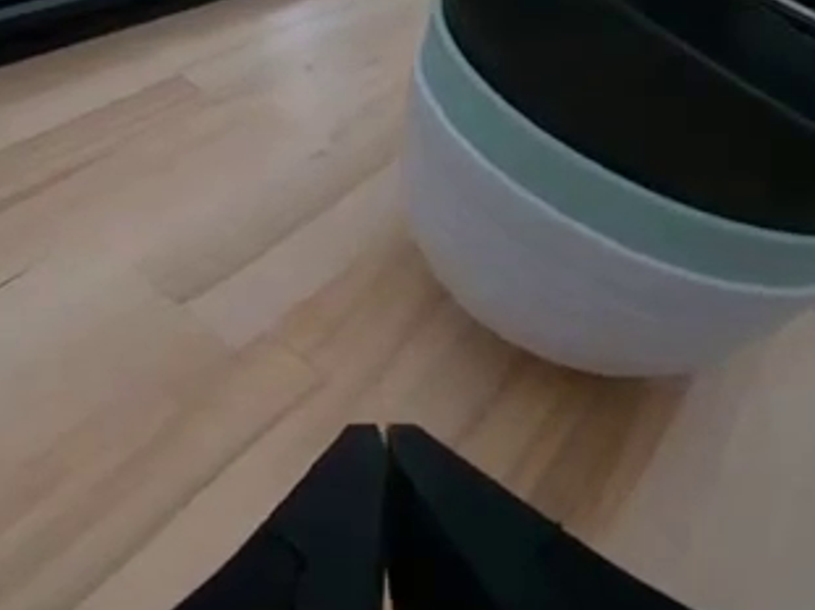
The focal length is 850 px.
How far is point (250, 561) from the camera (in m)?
0.07
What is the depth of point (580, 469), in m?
0.26
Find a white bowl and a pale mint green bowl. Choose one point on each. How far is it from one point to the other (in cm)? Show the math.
White bowl: pixel (585, 294), depth ≈ 21.8 cm
Pale mint green bowl: pixel (622, 200), depth ≈ 20.0 cm
Offset in the image plane ≈ 2.2 cm
Depth offset = 21.8 - 20.0 = 1.8 cm
Distance = √(offset in the image plane² + depth offset²) = √(2.2² + 1.8²) = 2.8 cm
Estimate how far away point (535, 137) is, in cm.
20.6
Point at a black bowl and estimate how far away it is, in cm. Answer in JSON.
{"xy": [677, 82], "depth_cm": 18.4}
